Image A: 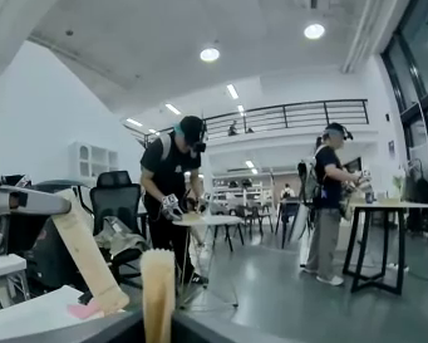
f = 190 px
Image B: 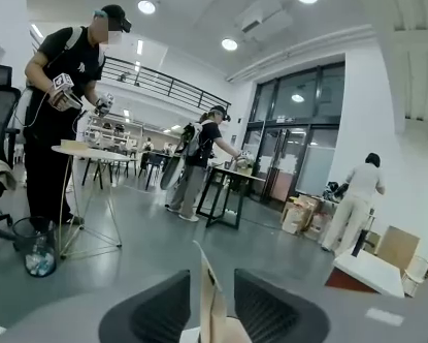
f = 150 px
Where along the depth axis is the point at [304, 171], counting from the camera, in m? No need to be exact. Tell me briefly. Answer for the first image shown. Estimated at 1.8 meters.
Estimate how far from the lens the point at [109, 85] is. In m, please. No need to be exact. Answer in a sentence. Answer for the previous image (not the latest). The depth is 6.7 meters.
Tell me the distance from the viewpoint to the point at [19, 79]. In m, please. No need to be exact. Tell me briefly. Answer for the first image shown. Somewhere near 1.8 meters.
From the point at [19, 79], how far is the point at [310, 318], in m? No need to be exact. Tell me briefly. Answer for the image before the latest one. Somewhere around 4.3 meters.
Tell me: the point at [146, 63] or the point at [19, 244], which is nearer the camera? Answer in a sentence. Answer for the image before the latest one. The point at [19, 244] is nearer the lens.
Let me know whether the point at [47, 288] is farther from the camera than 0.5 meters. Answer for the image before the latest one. yes
